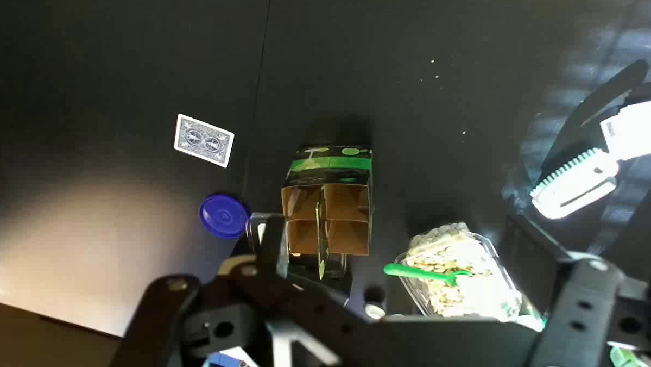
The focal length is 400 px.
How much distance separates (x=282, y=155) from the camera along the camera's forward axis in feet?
2.019

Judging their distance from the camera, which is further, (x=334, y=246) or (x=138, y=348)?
(x=334, y=246)

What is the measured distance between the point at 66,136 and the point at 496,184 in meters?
0.695

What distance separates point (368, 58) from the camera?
1.700 ft

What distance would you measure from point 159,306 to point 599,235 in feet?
2.207

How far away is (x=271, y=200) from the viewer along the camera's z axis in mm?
665

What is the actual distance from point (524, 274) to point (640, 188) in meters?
0.543

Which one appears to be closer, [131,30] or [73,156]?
[131,30]

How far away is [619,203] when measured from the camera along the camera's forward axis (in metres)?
0.567

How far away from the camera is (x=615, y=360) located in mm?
702

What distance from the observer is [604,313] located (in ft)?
0.291

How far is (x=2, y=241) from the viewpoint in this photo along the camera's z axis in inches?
32.98

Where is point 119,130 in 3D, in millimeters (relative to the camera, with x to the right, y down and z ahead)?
(-335, -86, 642)

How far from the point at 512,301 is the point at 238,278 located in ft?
1.983

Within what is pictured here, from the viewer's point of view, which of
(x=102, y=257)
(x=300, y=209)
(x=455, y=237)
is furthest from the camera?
(x=102, y=257)

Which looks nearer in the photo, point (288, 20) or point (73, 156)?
point (288, 20)

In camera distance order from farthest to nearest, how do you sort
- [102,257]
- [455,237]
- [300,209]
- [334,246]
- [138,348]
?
[102,257]
[455,237]
[334,246]
[300,209]
[138,348]

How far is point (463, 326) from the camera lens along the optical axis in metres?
0.094

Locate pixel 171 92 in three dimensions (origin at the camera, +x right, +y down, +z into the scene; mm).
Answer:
(-230, -136, 591)

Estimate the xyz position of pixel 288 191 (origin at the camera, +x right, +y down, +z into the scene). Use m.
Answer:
(-0.048, 0.010, 0.506)

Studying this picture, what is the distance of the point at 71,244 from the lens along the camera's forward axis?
2.646 feet

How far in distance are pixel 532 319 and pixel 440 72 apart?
468mm

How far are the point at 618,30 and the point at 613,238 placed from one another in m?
0.306
